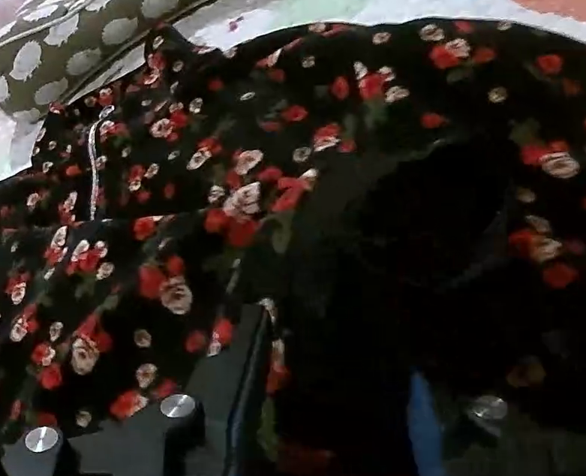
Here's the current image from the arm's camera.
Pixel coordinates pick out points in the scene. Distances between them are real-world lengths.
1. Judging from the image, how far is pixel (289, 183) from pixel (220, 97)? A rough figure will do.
4in
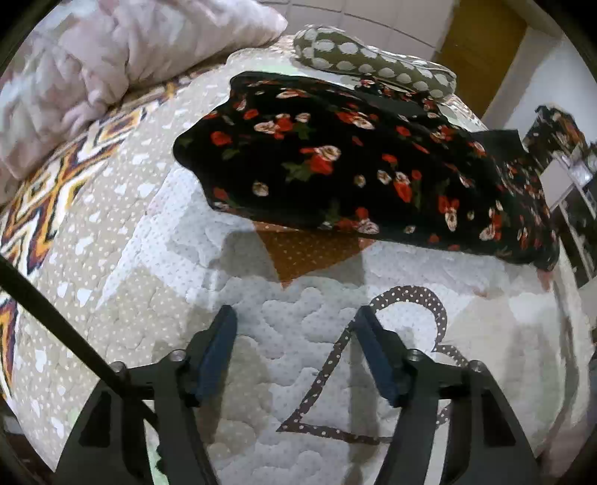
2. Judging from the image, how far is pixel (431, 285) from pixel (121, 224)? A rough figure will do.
9in
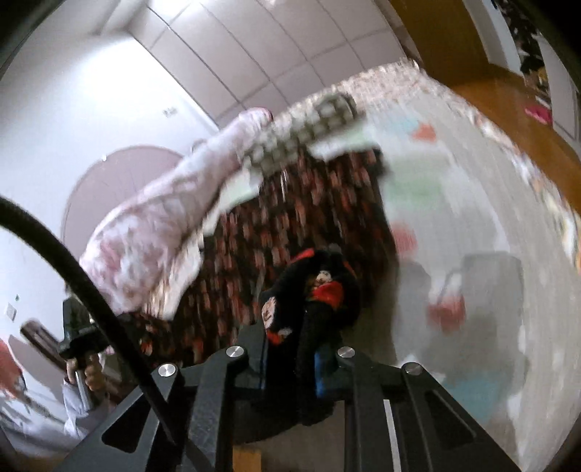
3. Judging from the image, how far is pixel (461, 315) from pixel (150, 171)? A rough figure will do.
79in
